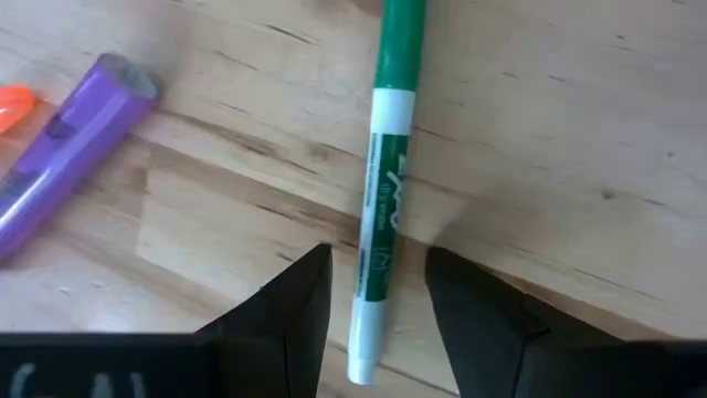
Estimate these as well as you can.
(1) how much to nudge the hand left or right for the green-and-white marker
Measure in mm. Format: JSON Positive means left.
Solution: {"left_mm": 2}
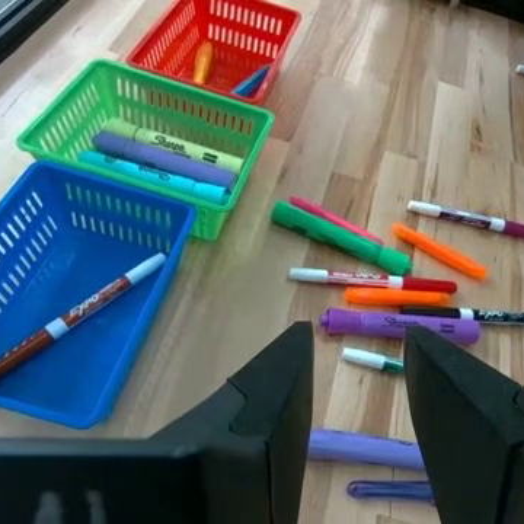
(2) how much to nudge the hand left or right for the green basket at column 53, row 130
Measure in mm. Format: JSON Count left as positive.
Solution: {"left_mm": 209}
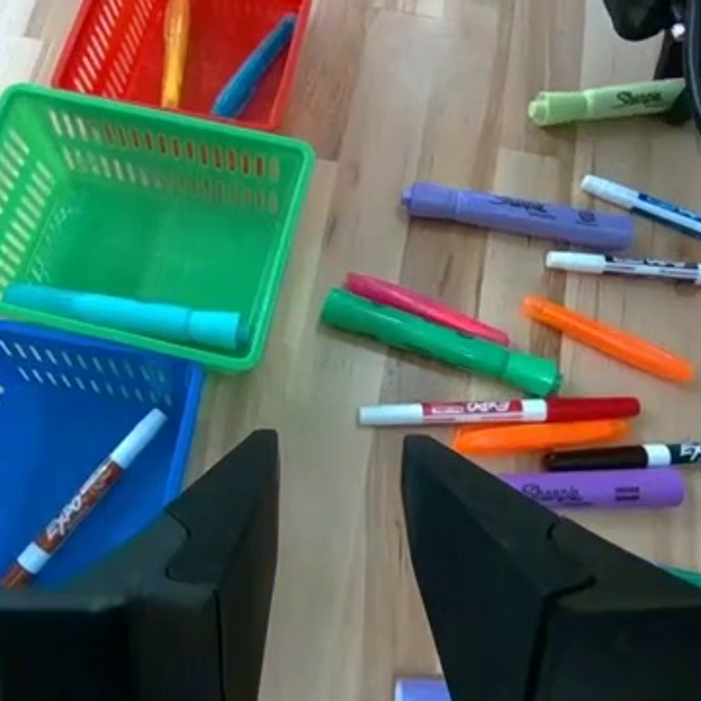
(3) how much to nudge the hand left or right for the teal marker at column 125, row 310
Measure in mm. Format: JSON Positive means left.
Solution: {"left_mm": 93}
